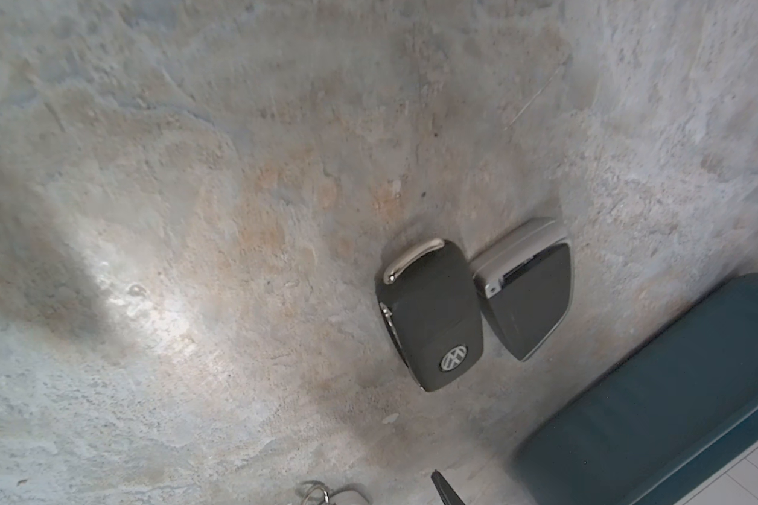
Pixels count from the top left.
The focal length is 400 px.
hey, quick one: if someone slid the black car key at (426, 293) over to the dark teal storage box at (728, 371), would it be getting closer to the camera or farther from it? farther
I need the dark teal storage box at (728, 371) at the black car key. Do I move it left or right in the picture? left
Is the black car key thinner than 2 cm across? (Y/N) N
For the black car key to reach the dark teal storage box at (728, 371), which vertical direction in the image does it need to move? down
